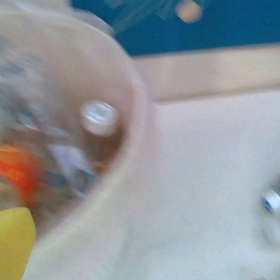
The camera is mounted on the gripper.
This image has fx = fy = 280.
Check whether the end effector's approach axis comes within 39 mm of the white cap located at (x=98, y=114). True or false?
False.
How far does the TCP still need to travel forward to reach the level of the white cap located at (x=98, y=114)?
181 mm.
